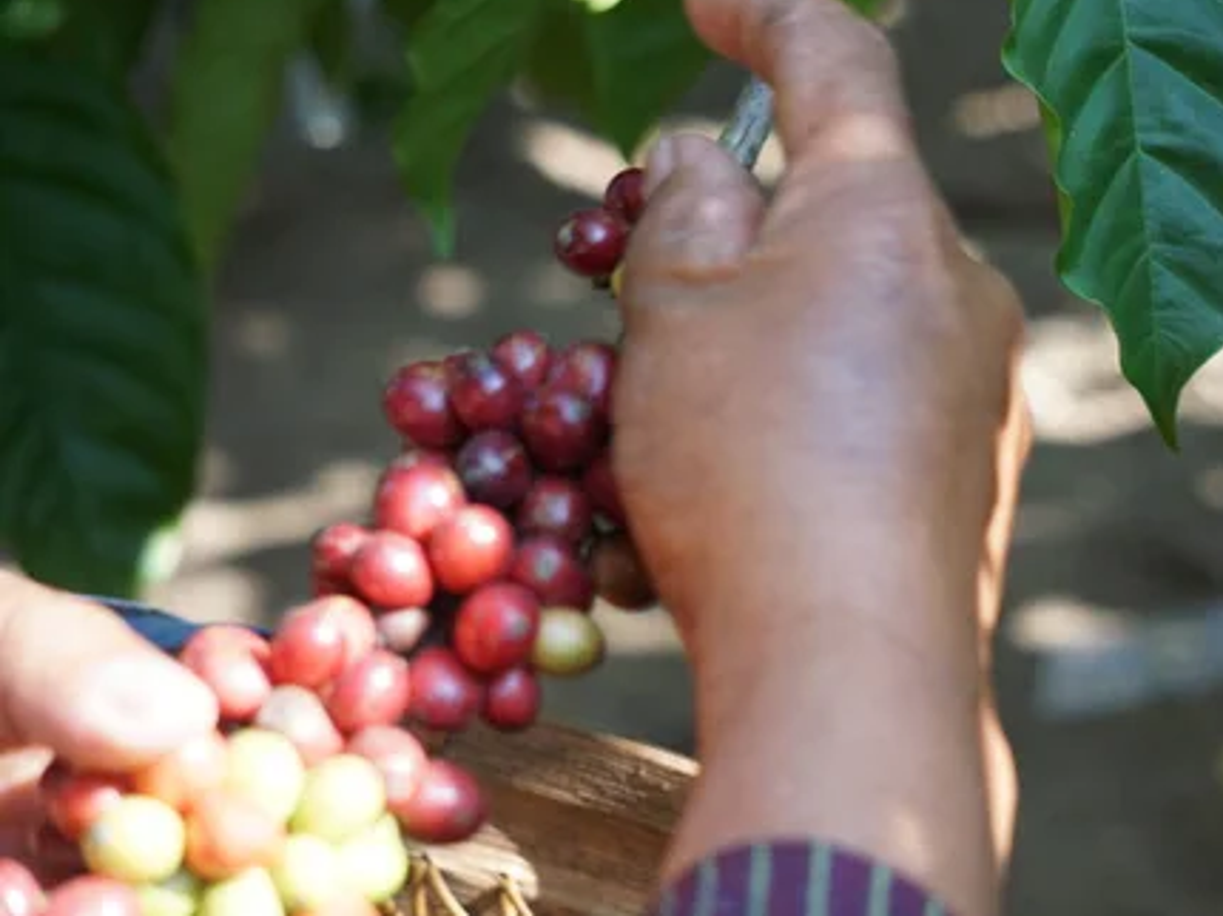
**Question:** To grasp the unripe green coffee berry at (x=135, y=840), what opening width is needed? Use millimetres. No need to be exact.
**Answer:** 16 millimeters.

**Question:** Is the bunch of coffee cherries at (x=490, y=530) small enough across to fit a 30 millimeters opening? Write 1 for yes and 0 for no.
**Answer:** 0

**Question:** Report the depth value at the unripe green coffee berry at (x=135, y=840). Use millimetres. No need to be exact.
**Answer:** 543 millimeters.

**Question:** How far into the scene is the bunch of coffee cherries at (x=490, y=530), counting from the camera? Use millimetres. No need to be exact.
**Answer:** 583 millimeters.

